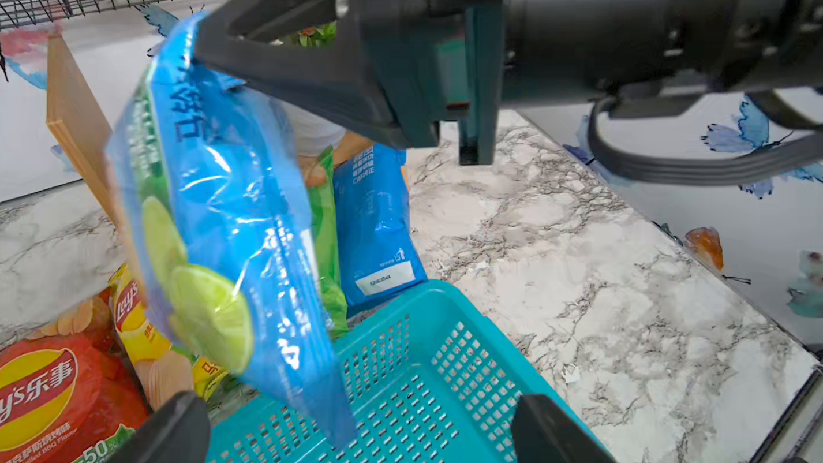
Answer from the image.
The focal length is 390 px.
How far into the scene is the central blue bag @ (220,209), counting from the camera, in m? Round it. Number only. 0.13
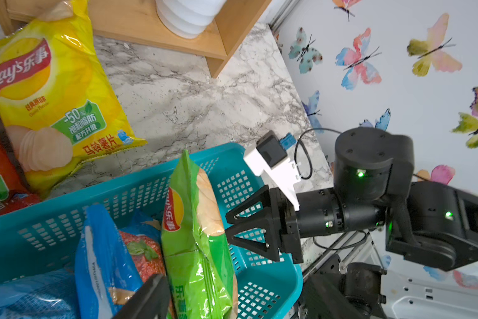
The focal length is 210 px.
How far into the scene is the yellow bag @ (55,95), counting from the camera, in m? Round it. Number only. 0.24
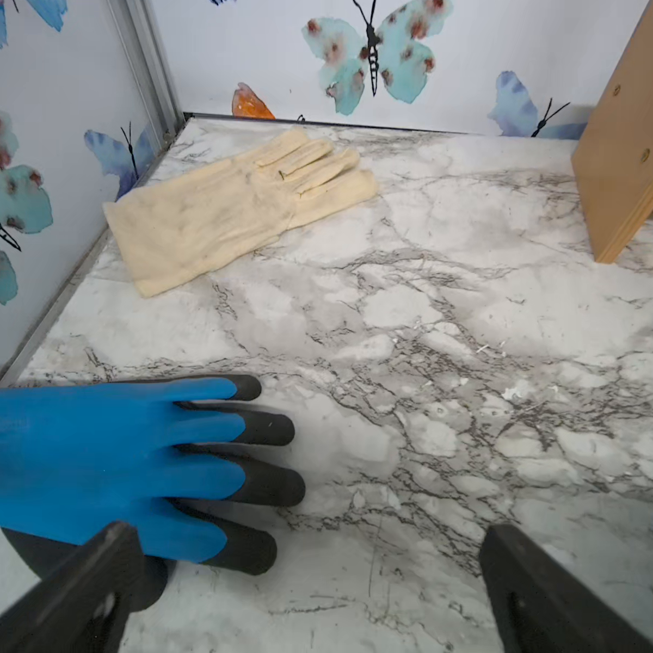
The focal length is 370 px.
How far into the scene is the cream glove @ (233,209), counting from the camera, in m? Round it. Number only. 0.34
